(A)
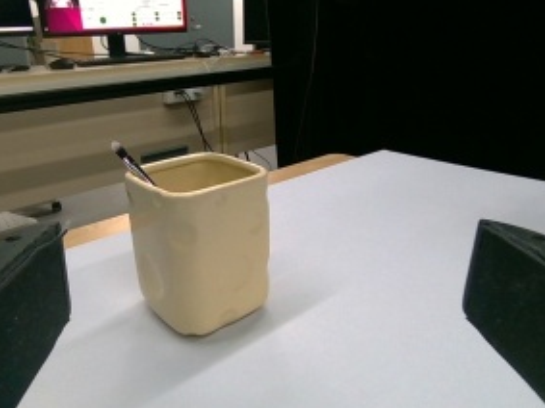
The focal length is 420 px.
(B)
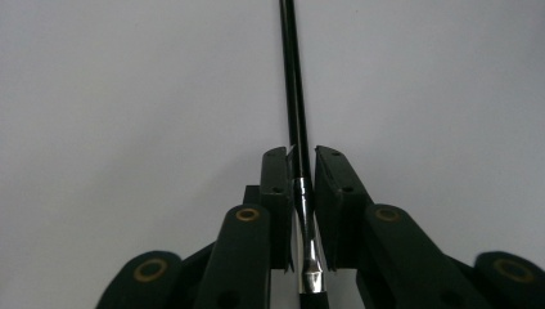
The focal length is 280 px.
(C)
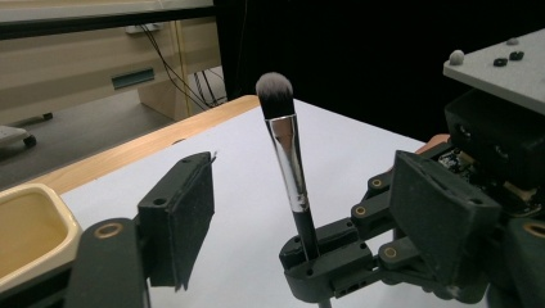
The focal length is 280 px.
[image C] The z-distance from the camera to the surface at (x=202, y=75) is 183.2 centimeters.
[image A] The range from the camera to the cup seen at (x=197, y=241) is 25.7 centimeters.
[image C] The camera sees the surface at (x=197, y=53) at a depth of 161.1 centimeters.
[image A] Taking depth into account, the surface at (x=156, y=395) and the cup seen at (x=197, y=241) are 9.5 centimeters apart.
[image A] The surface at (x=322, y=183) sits 59.7 centimeters from the camera.
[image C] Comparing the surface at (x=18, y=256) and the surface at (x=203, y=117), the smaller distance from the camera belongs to the surface at (x=18, y=256).
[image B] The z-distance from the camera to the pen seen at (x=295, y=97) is 12.2 centimeters.
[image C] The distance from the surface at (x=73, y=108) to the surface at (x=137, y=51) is 95.2 centimeters.
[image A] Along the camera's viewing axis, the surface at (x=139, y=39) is 181.6 centimeters out.
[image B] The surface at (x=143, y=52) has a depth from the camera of 13.7 centimeters.
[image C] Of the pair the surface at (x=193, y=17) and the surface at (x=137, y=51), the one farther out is the surface at (x=137, y=51).
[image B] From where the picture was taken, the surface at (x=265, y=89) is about 12.6 centimeters away.
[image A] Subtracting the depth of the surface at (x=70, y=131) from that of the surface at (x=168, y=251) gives -111.0 centimeters.
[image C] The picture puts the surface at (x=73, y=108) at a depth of 193.3 centimeters.
